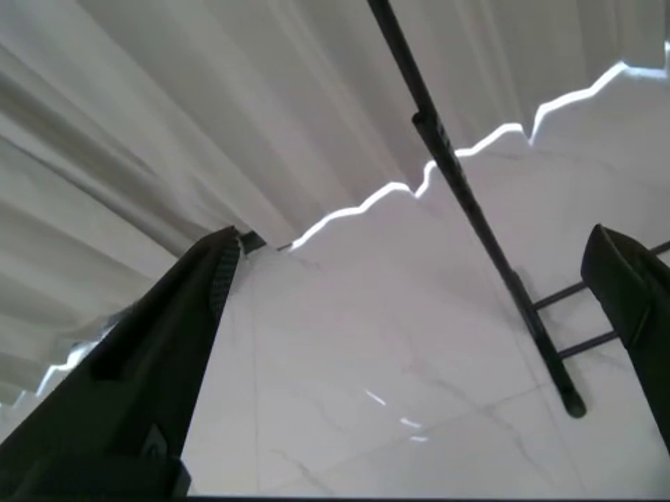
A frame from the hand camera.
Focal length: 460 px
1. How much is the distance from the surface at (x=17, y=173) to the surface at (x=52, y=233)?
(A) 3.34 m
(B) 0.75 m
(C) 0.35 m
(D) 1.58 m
(C)
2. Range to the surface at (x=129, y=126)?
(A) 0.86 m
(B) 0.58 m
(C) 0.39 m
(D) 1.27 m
(D)
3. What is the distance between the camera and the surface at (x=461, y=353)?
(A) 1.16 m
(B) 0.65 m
(A)
